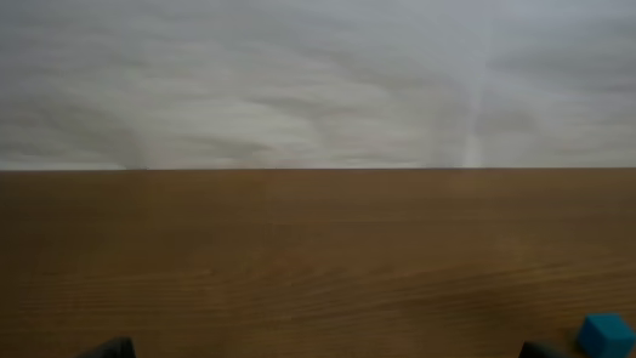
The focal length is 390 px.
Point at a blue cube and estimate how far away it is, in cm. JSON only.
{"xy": [606, 335], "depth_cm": 30.4}
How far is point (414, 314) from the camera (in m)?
0.357
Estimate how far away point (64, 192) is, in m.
0.564
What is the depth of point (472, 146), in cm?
63.8
